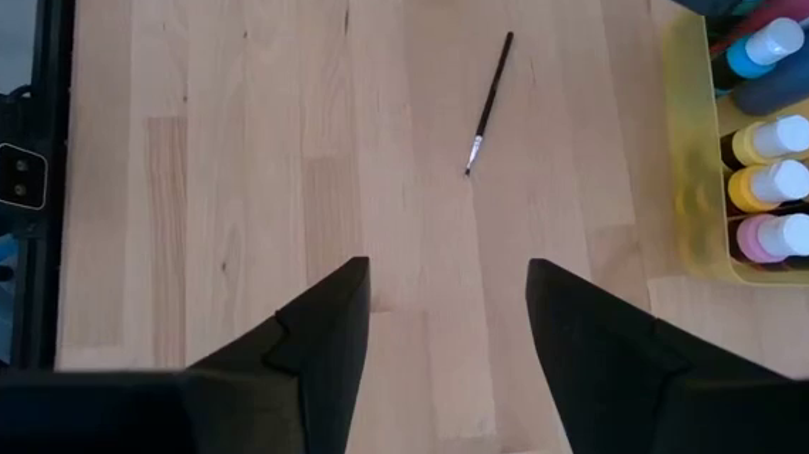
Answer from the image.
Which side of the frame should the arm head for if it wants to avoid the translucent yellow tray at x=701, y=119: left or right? left
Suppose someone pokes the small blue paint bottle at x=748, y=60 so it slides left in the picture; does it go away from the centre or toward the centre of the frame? toward the centre
